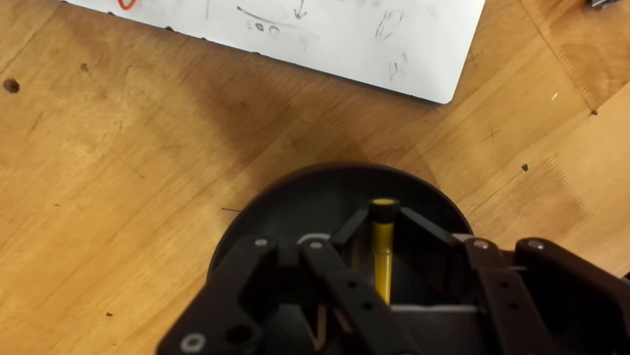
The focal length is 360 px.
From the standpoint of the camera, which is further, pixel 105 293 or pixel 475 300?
pixel 105 293

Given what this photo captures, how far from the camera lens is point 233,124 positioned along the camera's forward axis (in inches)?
10.39

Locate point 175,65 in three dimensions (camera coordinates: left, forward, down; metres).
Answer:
(0.097, 0.249, -0.079)

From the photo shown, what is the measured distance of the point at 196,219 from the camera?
281mm

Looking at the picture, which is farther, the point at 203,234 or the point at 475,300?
the point at 203,234

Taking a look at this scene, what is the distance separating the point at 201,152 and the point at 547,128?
0.270m

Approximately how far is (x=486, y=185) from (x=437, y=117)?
0.072m

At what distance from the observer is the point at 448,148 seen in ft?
0.932

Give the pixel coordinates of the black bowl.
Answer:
(290, 212)

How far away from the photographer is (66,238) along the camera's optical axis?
27.6cm

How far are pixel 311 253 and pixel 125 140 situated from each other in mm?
202

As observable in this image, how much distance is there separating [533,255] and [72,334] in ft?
1.126

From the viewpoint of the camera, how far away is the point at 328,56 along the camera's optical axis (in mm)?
250

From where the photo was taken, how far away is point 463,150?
0.285 metres

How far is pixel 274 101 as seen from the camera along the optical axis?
262 millimetres

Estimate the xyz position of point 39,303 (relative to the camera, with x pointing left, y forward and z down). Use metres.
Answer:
(0.221, 0.288, 0.099)

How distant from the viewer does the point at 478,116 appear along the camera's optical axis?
27.9 cm

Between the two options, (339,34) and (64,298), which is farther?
(64,298)
